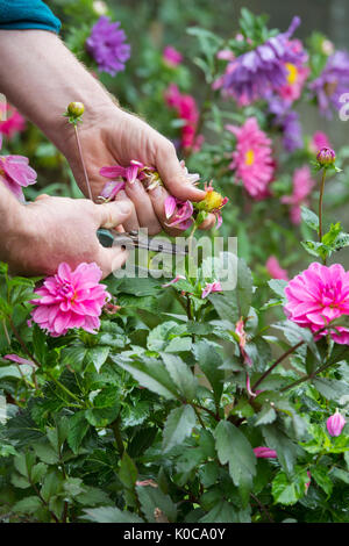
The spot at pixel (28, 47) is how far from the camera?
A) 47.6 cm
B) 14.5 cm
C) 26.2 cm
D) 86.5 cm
D
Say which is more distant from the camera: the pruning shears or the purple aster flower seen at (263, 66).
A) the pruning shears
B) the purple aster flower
B
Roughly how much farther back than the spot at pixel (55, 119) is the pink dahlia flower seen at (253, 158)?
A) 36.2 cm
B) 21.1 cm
A
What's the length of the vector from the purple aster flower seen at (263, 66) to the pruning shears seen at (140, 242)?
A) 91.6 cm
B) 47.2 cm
B
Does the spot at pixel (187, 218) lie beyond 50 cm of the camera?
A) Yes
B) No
A
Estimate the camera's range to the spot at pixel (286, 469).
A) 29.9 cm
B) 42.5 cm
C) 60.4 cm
C
